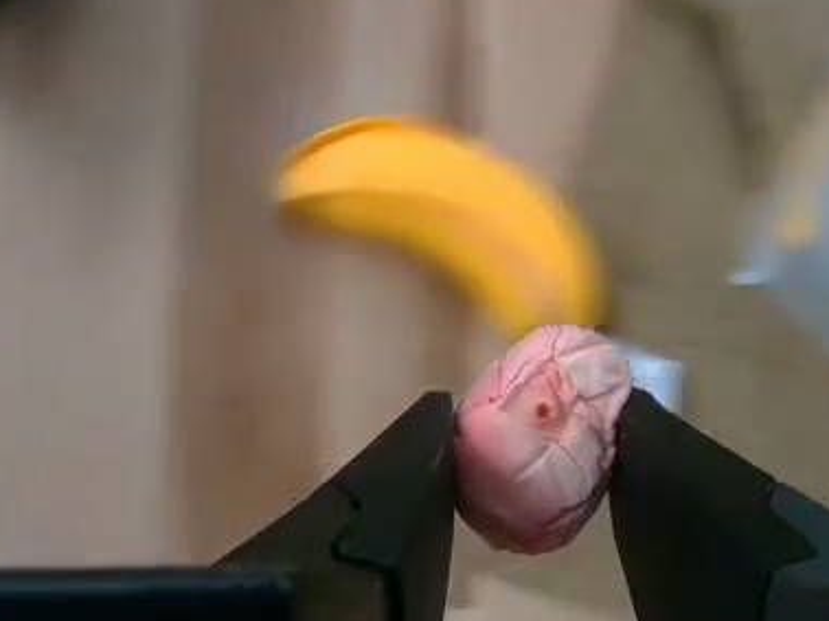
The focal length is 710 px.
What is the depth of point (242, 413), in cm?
19.7
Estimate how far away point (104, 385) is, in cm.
18.9
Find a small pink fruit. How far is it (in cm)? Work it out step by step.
Position in the image: (536, 437)
Opposite edges: (505, 550), (564, 325)
Size in the image = √((564 - 505)² + (550 - 325)²) = 233 px
True size ≈ 3.3 cm
Depth = focal length × true size / size in the image = 710 × 3.3 / 233 = 10.1 cm
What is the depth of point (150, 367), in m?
0.19
